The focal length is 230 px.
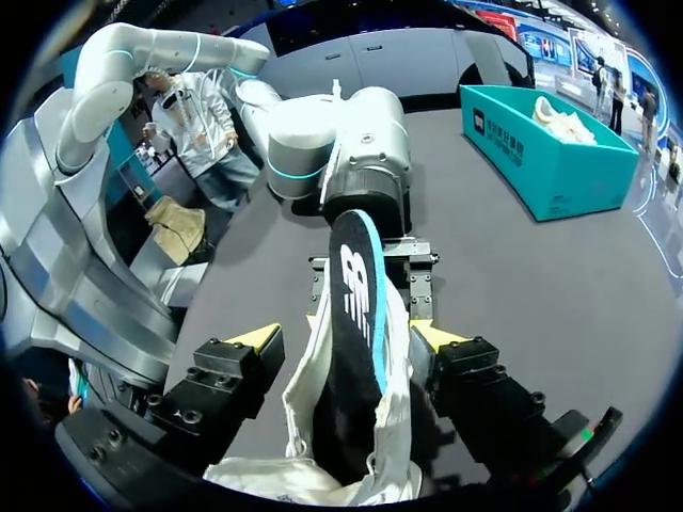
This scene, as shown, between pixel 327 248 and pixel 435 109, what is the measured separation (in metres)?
2.511

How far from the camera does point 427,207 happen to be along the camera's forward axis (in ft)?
1.140

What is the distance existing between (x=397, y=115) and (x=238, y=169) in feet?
4.329

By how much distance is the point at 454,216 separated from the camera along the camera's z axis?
0.319 metres

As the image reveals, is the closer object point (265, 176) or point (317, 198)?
point (317, 198)

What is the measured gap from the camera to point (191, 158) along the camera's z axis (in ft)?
3.665

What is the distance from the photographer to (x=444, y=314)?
0.227m

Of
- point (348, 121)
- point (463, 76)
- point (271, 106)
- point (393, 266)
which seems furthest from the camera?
point (463, 76)

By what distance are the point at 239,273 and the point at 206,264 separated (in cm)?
58.2

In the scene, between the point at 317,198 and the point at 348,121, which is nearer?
the point at 348,121

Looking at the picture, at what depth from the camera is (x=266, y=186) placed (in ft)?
1.896

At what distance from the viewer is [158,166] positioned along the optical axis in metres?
2.501

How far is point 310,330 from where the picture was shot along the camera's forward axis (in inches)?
10.28

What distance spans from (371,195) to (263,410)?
0.260m

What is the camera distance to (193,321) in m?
0.320

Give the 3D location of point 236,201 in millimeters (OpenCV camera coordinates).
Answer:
(-776, -316, 1448)

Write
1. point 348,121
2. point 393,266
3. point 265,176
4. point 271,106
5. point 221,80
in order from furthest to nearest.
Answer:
point 265,176 > point 221,80 > point 271,106 > point 348,121 > point 393,266

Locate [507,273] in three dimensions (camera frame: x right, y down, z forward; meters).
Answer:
(0.202, 0.035, 0.229)

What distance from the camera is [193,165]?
1.160 metres

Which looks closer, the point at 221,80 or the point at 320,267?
the point at 320,267

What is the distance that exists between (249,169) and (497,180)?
1426mm

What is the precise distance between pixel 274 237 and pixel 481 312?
0.357 m

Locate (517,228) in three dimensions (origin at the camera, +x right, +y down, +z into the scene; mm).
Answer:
(254, -25, 265)
